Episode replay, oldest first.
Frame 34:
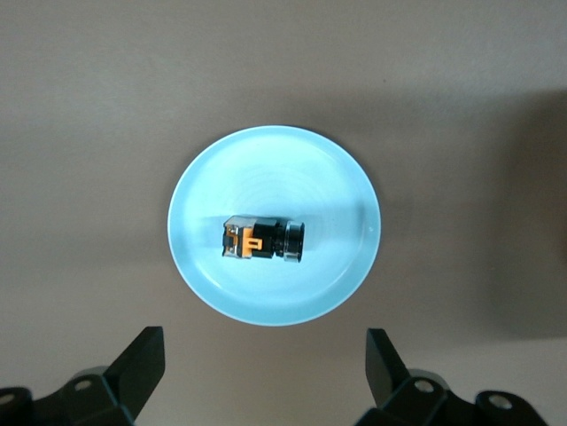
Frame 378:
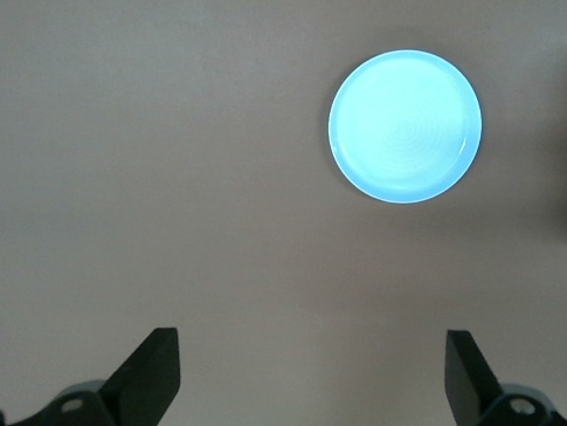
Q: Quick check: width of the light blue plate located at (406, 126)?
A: Around 18.7 cm.
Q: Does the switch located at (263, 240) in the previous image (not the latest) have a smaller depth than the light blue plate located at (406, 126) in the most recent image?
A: Yes.
